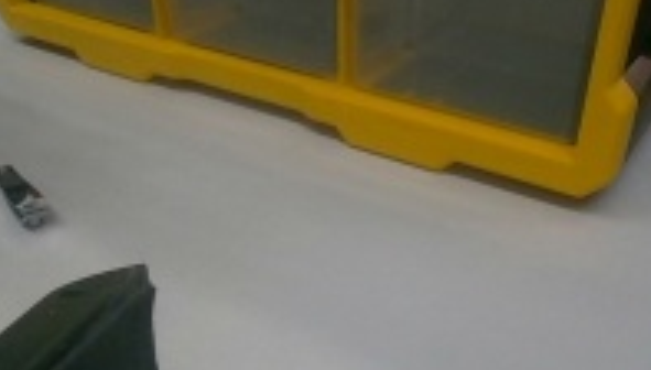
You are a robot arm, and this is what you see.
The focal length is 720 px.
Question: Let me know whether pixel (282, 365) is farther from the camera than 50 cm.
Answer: No.

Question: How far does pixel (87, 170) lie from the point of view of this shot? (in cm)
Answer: ~33.9 cm.

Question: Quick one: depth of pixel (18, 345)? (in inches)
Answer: ~2.9 in.

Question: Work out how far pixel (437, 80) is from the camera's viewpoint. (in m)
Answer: ~0.327 m.

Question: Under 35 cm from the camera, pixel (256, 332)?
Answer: Yes.

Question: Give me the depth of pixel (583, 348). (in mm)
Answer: ~229 mm.

